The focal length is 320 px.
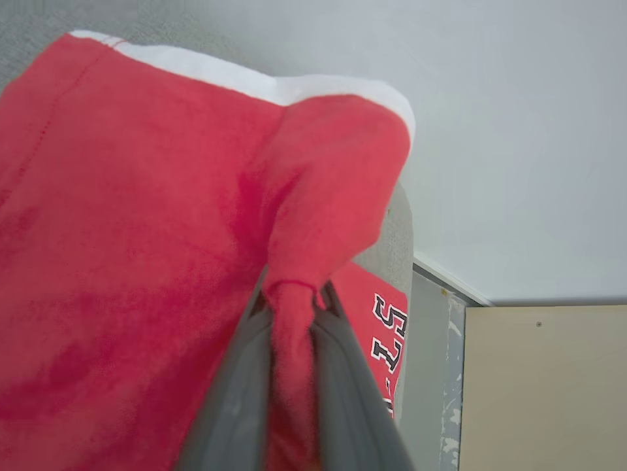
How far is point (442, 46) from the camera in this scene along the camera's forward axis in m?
0.352

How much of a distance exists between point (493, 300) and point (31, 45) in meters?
1.171

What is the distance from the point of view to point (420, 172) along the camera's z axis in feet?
1.748

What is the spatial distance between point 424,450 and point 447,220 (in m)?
0.644

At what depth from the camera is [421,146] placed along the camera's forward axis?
483mm

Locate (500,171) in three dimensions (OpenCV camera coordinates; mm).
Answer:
(288, -99, 500)

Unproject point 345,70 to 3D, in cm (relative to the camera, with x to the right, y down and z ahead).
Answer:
(3.8, -19.6, 39.4)

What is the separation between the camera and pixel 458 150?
47.8cm

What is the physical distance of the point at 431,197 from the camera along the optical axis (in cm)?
58.8

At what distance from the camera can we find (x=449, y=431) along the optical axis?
2.998 ft

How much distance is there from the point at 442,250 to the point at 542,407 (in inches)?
21.52

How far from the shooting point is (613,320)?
80.6 cm

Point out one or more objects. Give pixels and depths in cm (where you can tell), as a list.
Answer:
- beige panel (591, 386): 78.1 cm
- garment (102, 249)

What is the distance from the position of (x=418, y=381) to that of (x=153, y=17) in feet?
3.076

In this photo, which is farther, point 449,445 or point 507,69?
point 449,445

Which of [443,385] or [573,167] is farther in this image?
[443,385]

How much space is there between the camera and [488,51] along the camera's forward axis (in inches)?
13.67

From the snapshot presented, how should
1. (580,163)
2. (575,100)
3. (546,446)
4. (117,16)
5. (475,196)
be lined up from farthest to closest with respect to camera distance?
(546,446) > (475,196) > (580,163) > (575,100) > (117,16)
